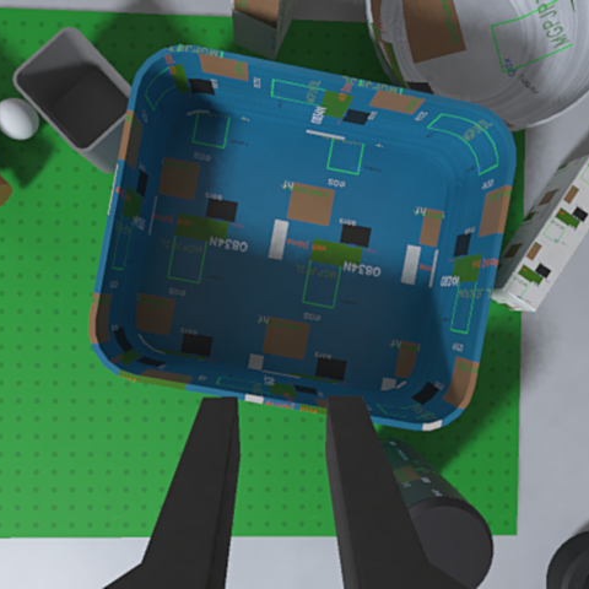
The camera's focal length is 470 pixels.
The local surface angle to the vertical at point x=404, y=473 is 0°.
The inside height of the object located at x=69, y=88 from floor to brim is 5.9 cm.
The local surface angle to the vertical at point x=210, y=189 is 90°.
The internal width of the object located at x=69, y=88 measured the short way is 5.5 cm.
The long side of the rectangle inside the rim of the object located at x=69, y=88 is 7.1 cm.
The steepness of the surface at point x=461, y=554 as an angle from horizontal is 0°.
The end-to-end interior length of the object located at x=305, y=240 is 24.0 cm.
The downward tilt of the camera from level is 85°.
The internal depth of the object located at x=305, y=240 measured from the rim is 10.1 cm.
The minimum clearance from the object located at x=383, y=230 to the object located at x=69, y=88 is 0.9 cm.
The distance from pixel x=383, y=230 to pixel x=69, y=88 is 28.6 cm.
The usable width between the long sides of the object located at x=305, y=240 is 20.4 cm.
